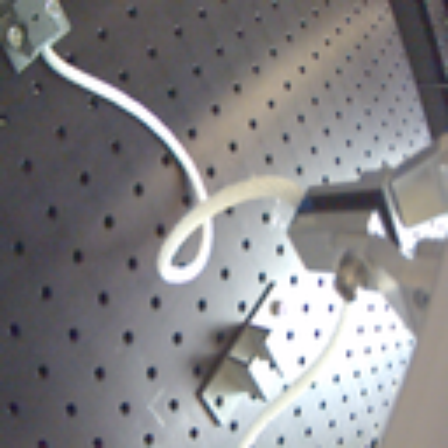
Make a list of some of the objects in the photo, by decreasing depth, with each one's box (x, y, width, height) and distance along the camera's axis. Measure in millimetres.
1. metal bracket: [200, 284, 101, 140], 242 mm
2. white cable: [42, 46, 172, 238], 218 mm

